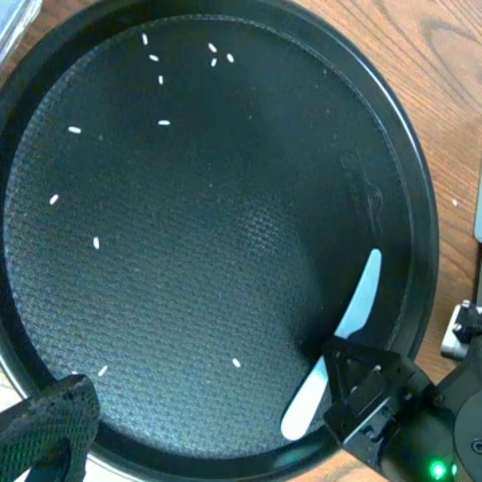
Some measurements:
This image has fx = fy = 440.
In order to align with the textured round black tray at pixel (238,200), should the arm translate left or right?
left

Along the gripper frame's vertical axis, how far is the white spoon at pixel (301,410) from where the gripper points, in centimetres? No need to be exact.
19 cm down

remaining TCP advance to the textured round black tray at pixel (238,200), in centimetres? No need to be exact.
23 cm

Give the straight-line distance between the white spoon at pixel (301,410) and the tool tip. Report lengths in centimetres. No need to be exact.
26 cm

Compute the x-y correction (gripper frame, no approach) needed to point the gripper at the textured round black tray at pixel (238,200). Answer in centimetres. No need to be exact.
5 cm left, then 4 cm down

